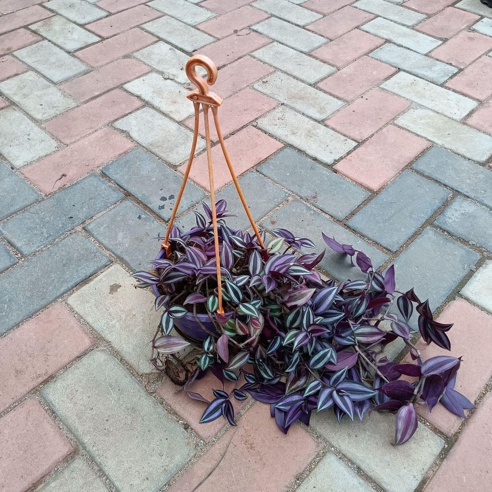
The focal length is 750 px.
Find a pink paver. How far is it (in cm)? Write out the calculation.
Position in the image: (77, 159)
Edge pixels: (31, 180), (126, 139)
Apparent size = sqrt((126 - 31)**2 + (180 - 139)**2) = 103 px
Physical size ~ 18.2 cm
Distance from the camera = focal length * physical size / apparent size = 750 * 18.2 / 103 = 132.5 cm
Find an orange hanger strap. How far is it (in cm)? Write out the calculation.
Position in the image: (213, 207)
Edge pixels: (204, 105), (221, 313)
Apparent size = sqrt((221 - 204)**2 + (313 - 105)**2) = 209 px
Physical size ~ 25.2 cm
Distance from the camera = focal length * physical size / apparent size = 750 * 25.2 / 209 = 90.4 cm
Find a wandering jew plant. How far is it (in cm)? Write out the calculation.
Position in the image: (293, 330)
Edge pixels: (134, 274), (471, 404)
Apparent size = sqrt((471 - 134)**2 + (404 - 274)**2) = 361 px
Physical size ~ 47.7 cm
Distance from the camera = focal length * physical size / apparent size = 750 * 47.7 / 361 = 99.1 cm
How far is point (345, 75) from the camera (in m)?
1.52
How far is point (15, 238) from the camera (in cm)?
119.5
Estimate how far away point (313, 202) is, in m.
1.25
